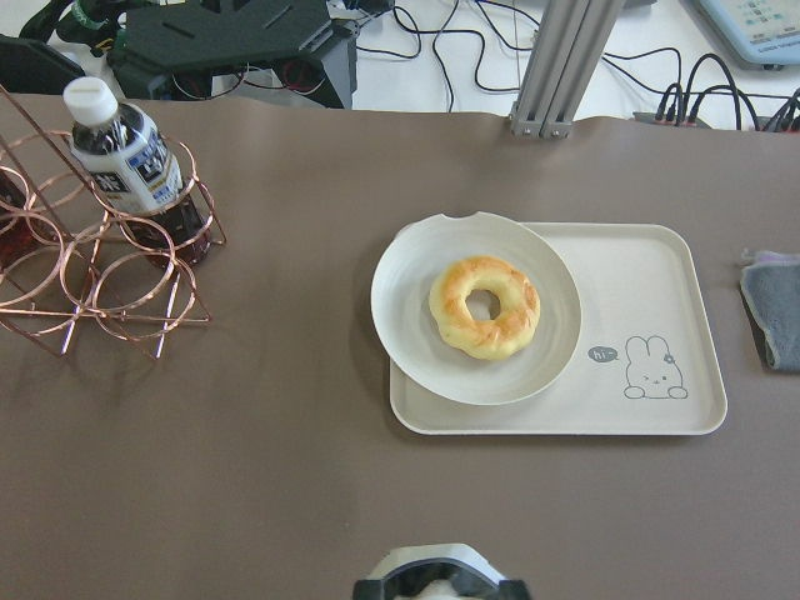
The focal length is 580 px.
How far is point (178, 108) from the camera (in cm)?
66.9
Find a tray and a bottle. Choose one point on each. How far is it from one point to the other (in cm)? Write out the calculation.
Tray: pixel (645, 334), depth ≈ 56.7 cm
Bottle: pixel (118, 144), depth ≈ 41.9 cm
Difference in the image plane ≈ 46.6 cm
Depth difference = 56.7 − 41.9 = 14.8 cm
Straight-line distance = √(difference in the image plane² + depth difference²) = √(46.6² + 14.8²) = 48.9 cm
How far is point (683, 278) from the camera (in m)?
0.594
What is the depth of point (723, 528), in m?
0.492
